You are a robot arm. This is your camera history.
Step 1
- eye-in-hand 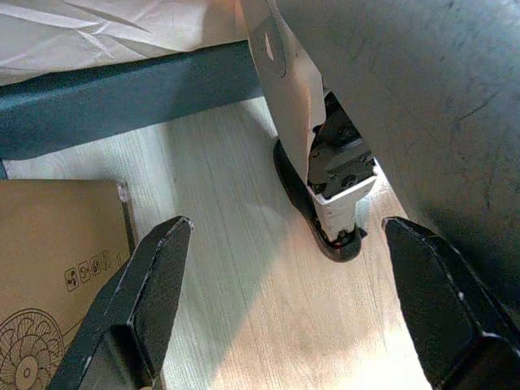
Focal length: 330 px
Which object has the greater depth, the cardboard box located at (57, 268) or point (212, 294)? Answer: point (212, 294)
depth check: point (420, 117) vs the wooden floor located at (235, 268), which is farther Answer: wooden floor located at (235, 268)
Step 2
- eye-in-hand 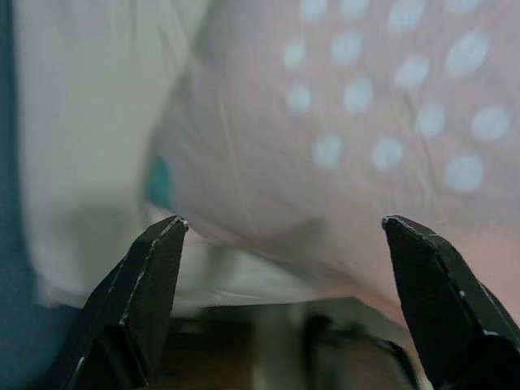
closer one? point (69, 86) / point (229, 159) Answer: point (229, 159)
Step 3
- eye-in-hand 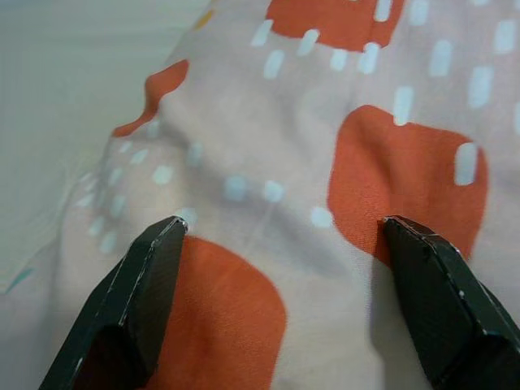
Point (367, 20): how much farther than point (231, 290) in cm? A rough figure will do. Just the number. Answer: 3
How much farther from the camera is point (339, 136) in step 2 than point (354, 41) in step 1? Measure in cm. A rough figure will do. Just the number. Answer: 9
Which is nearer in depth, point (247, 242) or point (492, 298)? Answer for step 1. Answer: point (492, 298)
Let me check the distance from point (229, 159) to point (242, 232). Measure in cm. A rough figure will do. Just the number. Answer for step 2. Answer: 5
